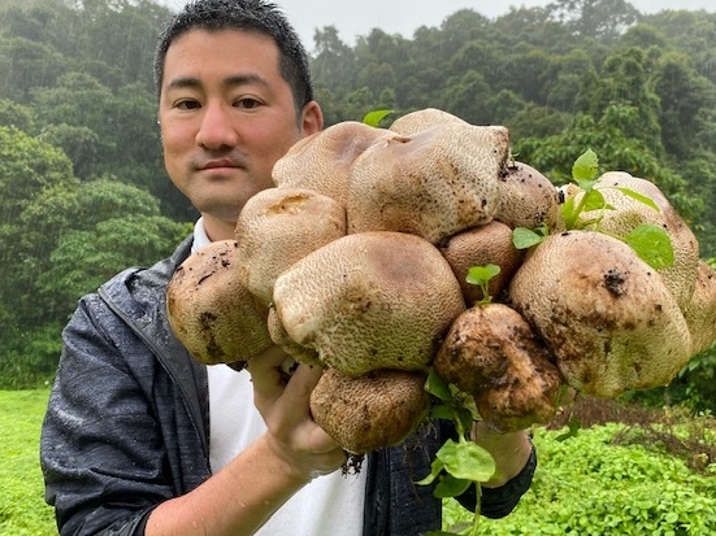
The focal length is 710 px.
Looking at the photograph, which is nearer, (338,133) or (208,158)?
(338,133)

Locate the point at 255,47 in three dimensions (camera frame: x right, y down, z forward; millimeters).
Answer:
(-255, -549, 1757)

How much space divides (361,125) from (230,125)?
1.56 ft

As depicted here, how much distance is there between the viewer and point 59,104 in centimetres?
2909

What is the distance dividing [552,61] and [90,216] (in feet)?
76.9

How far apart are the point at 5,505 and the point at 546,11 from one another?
49.6 metres

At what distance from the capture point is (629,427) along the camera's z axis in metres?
6.86

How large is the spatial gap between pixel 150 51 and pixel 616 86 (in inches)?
960

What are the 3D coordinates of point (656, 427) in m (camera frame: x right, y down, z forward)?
(3.02, 1.61, 7.11)

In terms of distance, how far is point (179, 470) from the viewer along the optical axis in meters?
1.67

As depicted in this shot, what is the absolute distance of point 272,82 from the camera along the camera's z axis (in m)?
1.72

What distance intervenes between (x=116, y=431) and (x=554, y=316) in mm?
1081

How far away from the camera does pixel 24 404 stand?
45.8 ft

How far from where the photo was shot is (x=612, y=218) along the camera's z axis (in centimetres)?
106

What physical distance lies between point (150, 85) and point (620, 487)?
31.6 metres

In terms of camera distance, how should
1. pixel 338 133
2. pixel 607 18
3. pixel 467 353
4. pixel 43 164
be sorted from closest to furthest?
pixel 467 353 < pixel 338 133 < pixel 43 164 < pixel 607 18

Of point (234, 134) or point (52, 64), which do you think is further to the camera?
point (52, 64)

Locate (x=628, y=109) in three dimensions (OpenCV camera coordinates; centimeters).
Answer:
(650, -381, 1681)

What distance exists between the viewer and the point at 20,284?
20.4 meters

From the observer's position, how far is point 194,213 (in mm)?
27000

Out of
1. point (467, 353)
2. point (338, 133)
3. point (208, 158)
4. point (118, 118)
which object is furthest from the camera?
point (118, 118)

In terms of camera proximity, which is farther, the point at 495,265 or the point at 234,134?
the point at 234,134

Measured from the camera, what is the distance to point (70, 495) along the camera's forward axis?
156 cm
